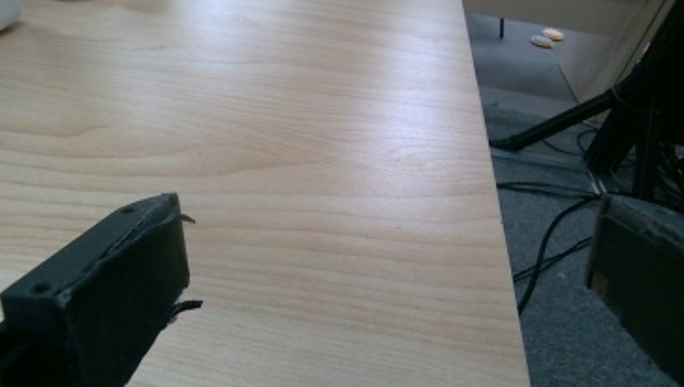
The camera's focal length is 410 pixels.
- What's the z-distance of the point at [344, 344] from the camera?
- 5.1 in
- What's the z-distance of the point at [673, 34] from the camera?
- 38.7 in
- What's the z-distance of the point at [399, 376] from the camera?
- 4.9 in
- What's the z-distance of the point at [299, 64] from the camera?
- 10.8 in
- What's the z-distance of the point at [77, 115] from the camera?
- 8.3 in
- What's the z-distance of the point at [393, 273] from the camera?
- 6.0 in
